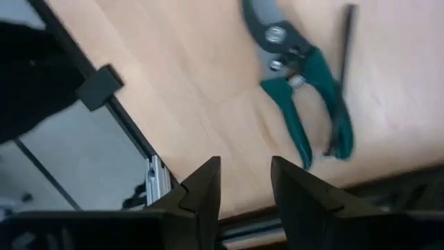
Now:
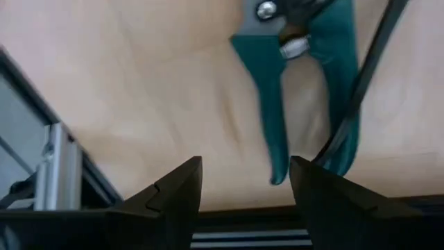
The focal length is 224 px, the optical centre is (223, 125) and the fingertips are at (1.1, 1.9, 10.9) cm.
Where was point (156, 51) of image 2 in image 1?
[216, 97]
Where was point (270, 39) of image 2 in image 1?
[282, 79]
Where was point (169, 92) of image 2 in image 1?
[225, 121]
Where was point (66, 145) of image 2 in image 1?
[161, 170]
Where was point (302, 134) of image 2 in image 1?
[316, 133]
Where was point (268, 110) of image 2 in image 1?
[290, 120]
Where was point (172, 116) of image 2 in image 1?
[228, 136]
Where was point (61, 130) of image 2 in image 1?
[157, 159]
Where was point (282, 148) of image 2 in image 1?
[306, 145]
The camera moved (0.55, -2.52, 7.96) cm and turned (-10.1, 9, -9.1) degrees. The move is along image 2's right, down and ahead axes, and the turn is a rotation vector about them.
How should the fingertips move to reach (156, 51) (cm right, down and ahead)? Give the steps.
Same point in image 1: (216, 97)
Lens distortion: small
Without the rotation = (216, 97) rotated by (10.1, -9, 9.1) degrees = (187, 51)
Parallax in x = 187 − 156 = 31 px
Pixels from centre = 187 − 223 = -36 px
Depth = (focal length × move right − pixels from centre × move ahead) / parallax = (224 × 0.55 − (-36) × 7.96) / 31 = (123.2 − (-286.56)) / 31 = 409.76 / 31 = 13.2 cm
Right of the camera = (x − centre x) × depth / focal length = (156 − 223) × 13.2 / 224 = -3.9 cm
Down from the camera = (y − centre y) × depth / focal length = (51 − 125) × 13.2 / 224 = -4.4 cm
From the fingertips = (right, down, depth) − fingertips = (-3.9, -4.4, 13.2) − (1.1, 1.9, 10.9) = (-5.0, -6.3, 2.3) cm
Would closing now pinch that exact spot? no
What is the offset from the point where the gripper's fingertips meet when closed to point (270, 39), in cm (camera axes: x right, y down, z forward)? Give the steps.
Same point in image 1: (282, 79)
Lens distortion: small
Without the rotation = (282, 79) rotated by (10.1, -9, 9.1) degrees = (257, 46)
Parallax in x = 257 − 270 = -13 px
Pixels from centre = 257 − 223 = 34 px
Depth = (focal length × move right − pixels from centre × move ahead) / parallax = (224 × 0.55 − 34 × 7.96) / (-13) = (123.2 − 270.64) / (-13) = -147.44 / (-13) = 11.3 cm
Right of the camera = (x − centre x) × depth / focal length = (270 − 223) × 11.3 / 224 = 2.4 cm
Down from the camera = (y − centre y) × depth / focal length = (39 − 125) × 11.3 / 224 = -4.3 cm
From the fingertips = (right, down, depth) − fingertips = (2.4, -4.3, 11.3) − (1.1, 1.9, 10.9) = (1.3, -6.2, 0.4) cm
Would closing now pinch that exact spot? no
